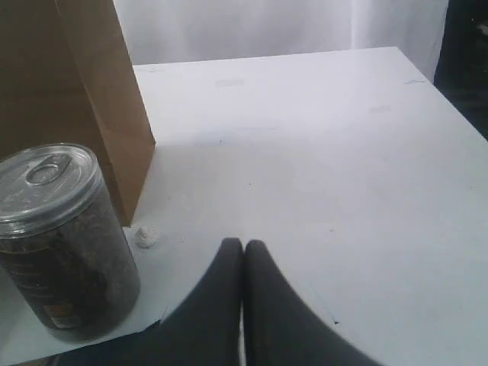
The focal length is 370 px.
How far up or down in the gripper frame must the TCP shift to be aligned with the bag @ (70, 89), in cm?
2.7 cm up
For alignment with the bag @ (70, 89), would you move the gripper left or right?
left
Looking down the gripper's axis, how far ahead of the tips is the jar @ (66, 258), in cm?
roughly 9.3 cm
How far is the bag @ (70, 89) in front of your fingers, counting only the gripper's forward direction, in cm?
roughly 18.6 cm
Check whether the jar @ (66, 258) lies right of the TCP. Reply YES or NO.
NO
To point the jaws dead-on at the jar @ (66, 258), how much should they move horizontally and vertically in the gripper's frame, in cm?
10.4 cm left, then 5.9 cm down
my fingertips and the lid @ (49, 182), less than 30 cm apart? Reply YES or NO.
YES
